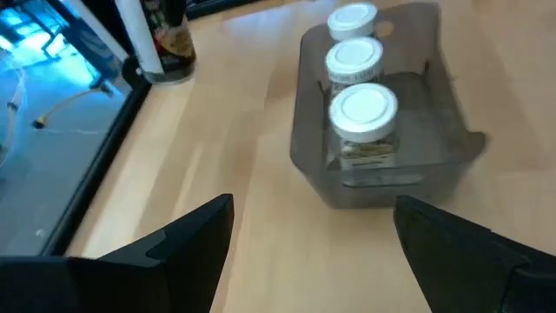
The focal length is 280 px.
(1) Taking min over x of the image's centre point and the lid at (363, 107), which would be picked, the object or the centre?
Solution: the centre
(2) If the picture were flipped upside down, would the round jar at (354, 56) be above the lid?
Solution: no
(3) Suppose the arm on whichever side of the frame is closer handles the lid. Is that the left-side arm?
Solution: no
